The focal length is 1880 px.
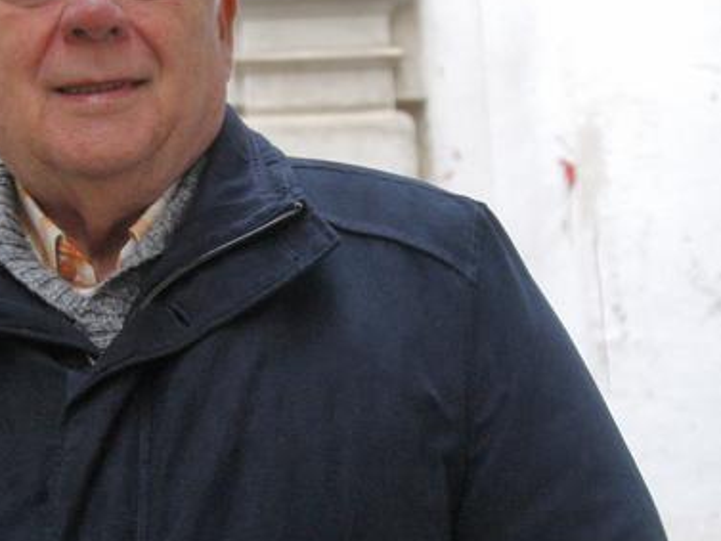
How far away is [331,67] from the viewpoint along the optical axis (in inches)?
212

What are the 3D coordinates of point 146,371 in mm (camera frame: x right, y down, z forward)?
(-190, 90, 1666)

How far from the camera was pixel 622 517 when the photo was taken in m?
1.64

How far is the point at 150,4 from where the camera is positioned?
179 centimetres

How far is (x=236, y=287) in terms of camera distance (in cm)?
170

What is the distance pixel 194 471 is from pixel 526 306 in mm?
350

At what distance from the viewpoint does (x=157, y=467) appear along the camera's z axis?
1630 mm

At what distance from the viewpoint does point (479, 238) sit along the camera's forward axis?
5.83 ft

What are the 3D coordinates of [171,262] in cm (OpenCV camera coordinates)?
(-17, -1, 172)

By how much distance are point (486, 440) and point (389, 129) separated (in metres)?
3.69

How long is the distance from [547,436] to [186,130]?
45 centimetres

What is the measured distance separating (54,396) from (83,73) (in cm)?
31

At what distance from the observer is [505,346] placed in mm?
1704

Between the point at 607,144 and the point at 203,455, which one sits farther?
the point at 607,144

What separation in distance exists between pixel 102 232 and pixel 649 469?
3.63 metres

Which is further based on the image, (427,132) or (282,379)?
(427,132)

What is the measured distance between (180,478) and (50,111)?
1.28 ft

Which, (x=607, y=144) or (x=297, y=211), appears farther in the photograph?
(x=607, y=144)

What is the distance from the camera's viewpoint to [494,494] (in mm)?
1634

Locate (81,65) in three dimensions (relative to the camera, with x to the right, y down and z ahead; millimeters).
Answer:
(-263, -194, 1764)

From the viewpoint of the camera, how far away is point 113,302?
1.74 m
